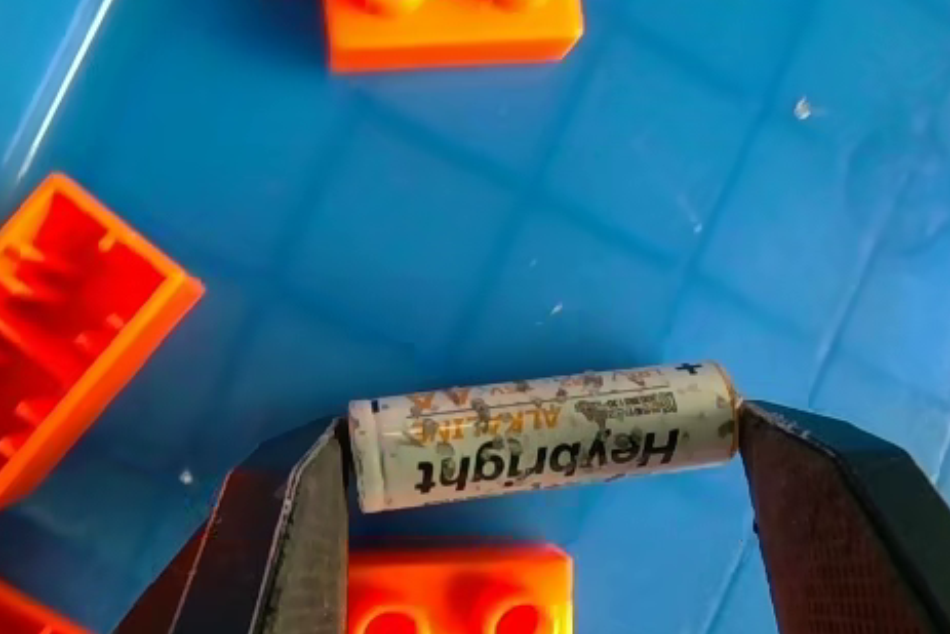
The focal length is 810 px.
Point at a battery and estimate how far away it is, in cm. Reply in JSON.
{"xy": [538, 431], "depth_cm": 10.2}
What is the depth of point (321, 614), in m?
0.085
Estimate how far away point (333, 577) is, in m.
0.093
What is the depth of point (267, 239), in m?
0.104
